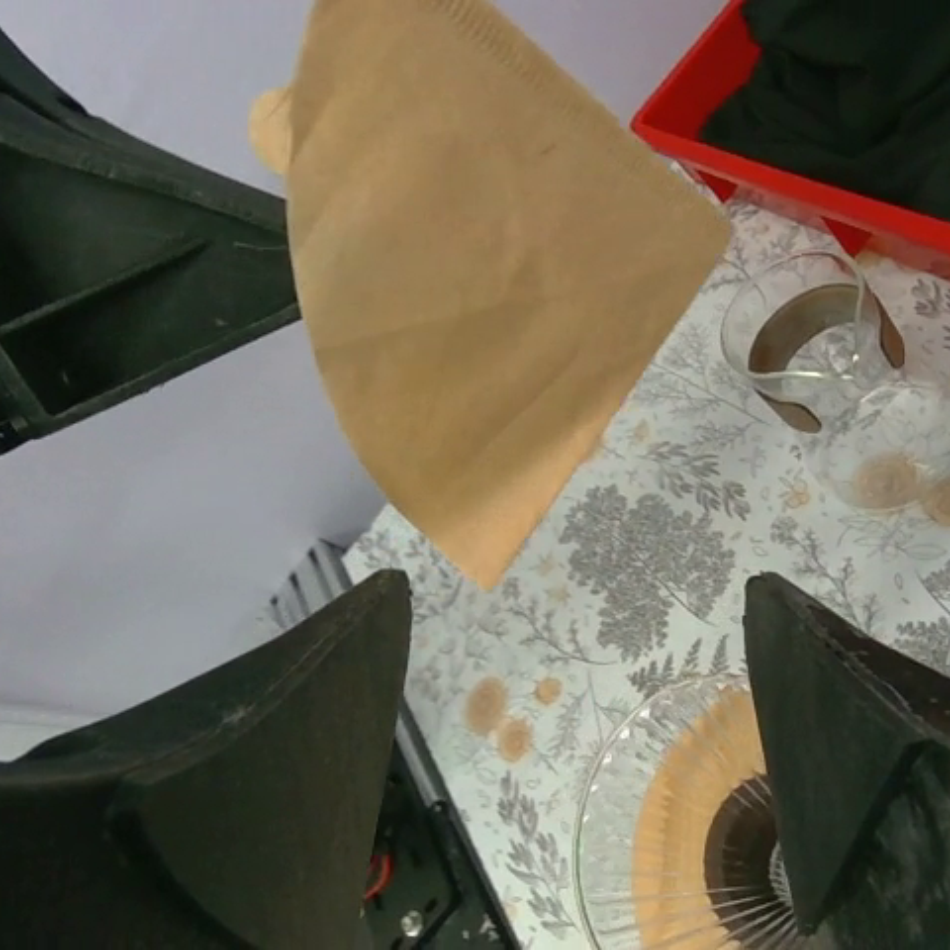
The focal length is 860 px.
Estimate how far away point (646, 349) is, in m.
0.210
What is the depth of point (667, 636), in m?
0.523
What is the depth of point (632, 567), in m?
0.565
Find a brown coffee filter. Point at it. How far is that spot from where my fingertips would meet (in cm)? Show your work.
Where the fingertips would meet: at (575, 590), depth ≈ 14.9 cm
Brown coffee filter: at (511, 246), depth ≈ 19.1 cm
Forward = object depth - fingertip depth = 19.1 - 14.9 = 4.2 cm
Right of the fingertips ≈ -1.4 cm
Down from the fingertips ≈ -7.2 cm
Total distance = √(forward² + right² + down²) = √(4.2² + (-1.4)² + (-7.2)²) = 8.5 cm
